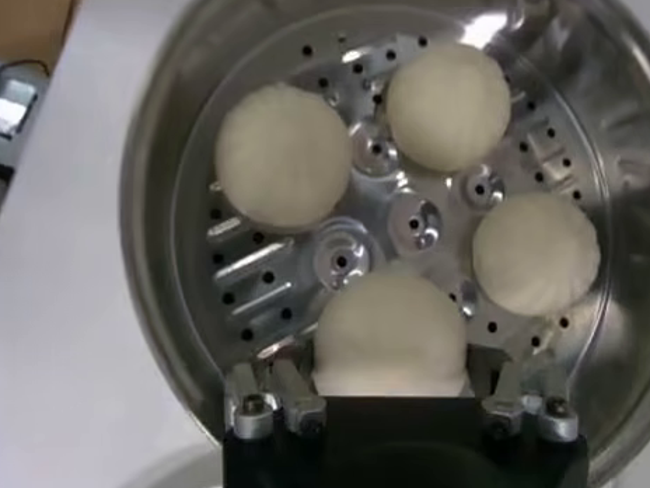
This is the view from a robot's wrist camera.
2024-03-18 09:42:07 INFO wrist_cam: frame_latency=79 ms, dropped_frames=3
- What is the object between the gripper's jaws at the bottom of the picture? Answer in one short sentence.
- It is a round, pale bun that looks like a baozi.
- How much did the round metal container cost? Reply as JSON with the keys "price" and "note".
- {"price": null, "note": "The photo can't show what the container cost."}
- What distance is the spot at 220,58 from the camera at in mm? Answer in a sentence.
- From the viewpoint of this photo, the spot at 220,58 is 239 mm away.
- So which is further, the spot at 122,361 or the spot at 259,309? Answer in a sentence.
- Of the spot at 122,361 and the spot at 259,309, the one with the larger depth is the spot at 122,361.
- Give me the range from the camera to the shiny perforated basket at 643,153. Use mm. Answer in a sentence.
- The shiny perforated basket at 643,153 lies at roughly 241 mm from the camera.
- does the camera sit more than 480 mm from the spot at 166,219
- no
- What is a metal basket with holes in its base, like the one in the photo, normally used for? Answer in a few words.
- Steaming food
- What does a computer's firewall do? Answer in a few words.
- Filters network traffic
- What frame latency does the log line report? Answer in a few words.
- 79 ms
